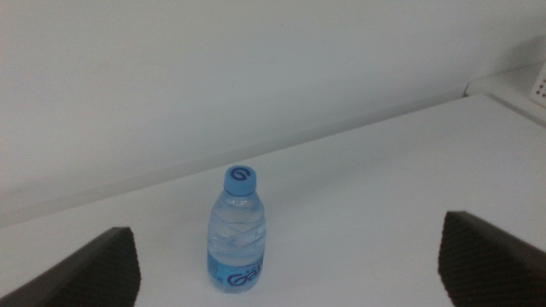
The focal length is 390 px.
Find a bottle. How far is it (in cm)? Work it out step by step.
Position in the image: (236, 230)
Opposite edges: (208, 228), (265, 228)
Size in pixels = 265 - 208 = 57 px
Physical size ~ 6.1 cm
Depth = focal length * physical size / size in pixels = 390 * 6.1 / 57 = 41.7 cm
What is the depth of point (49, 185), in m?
0.55
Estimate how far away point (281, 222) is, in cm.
54.7
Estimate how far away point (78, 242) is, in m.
0.49
